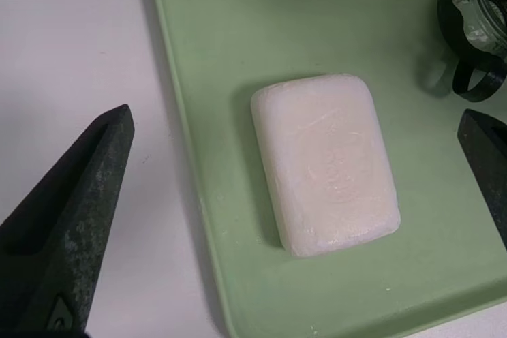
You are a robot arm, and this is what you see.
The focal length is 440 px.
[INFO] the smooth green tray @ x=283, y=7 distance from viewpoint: 255 millimeters
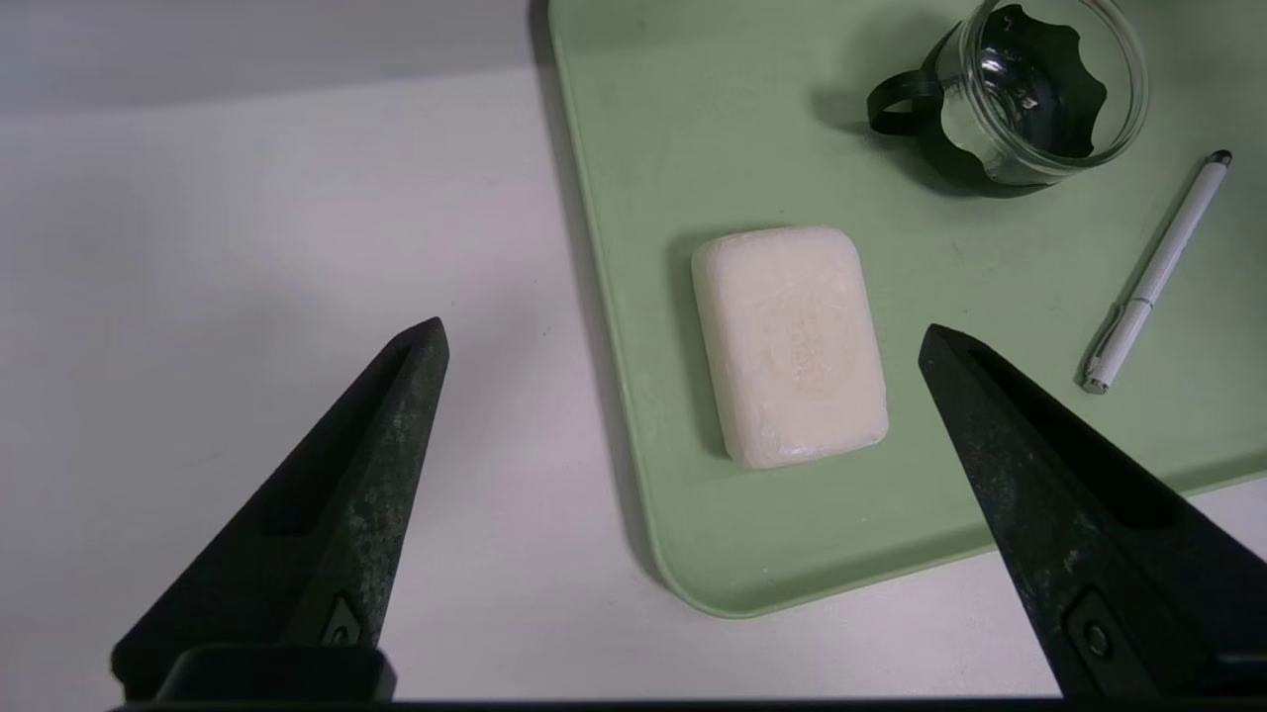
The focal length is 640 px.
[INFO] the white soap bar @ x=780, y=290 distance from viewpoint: 231 millimeters
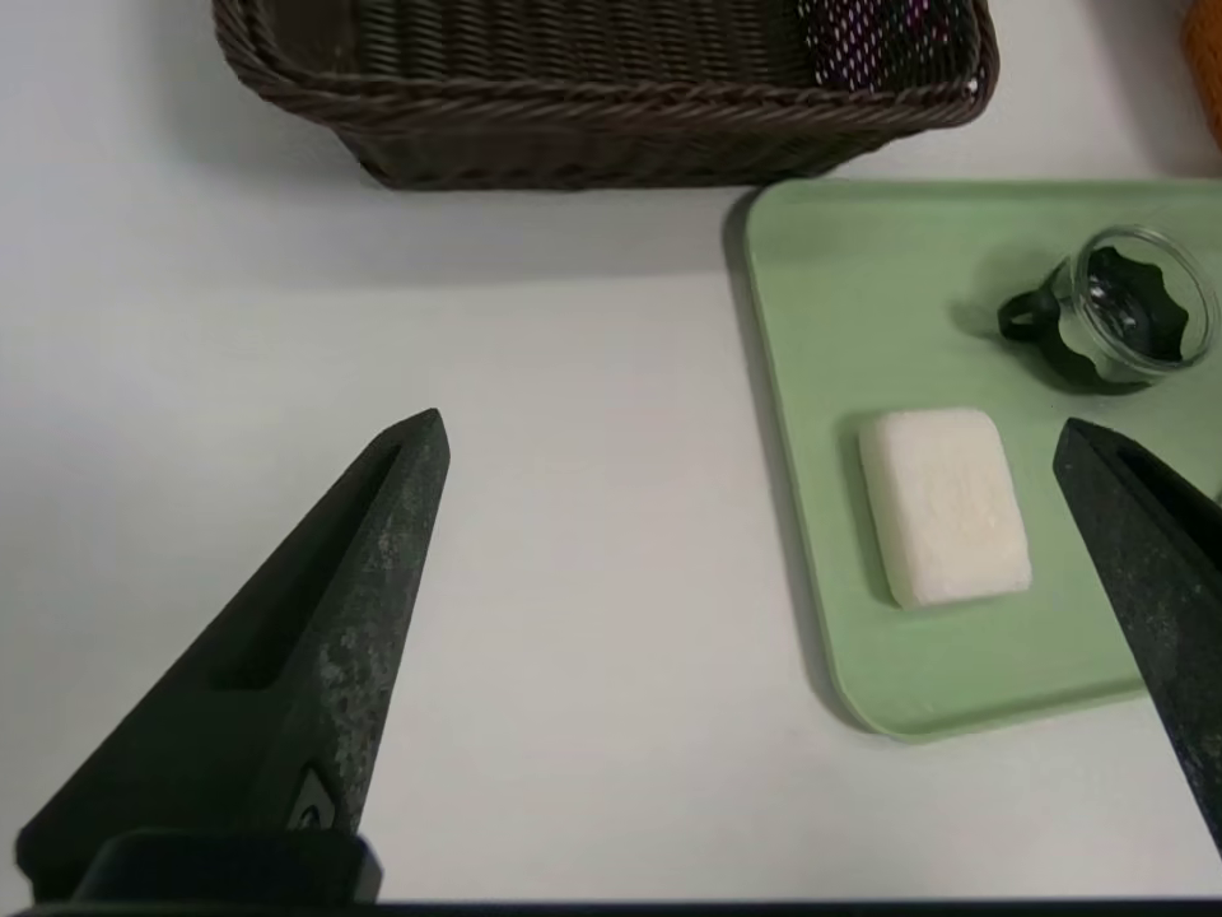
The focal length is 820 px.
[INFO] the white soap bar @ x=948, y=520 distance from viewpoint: 348 millimeters
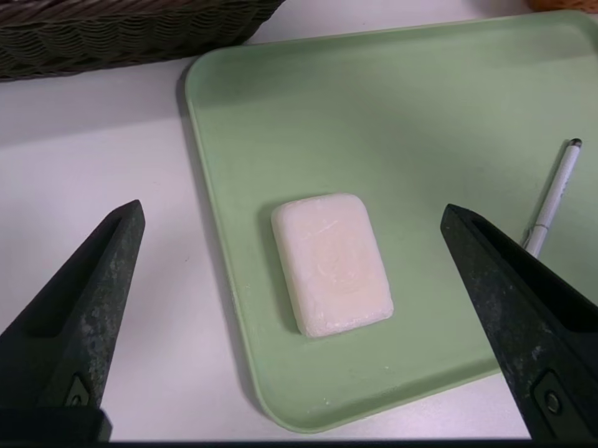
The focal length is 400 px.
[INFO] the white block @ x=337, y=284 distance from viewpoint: 245 millimeters
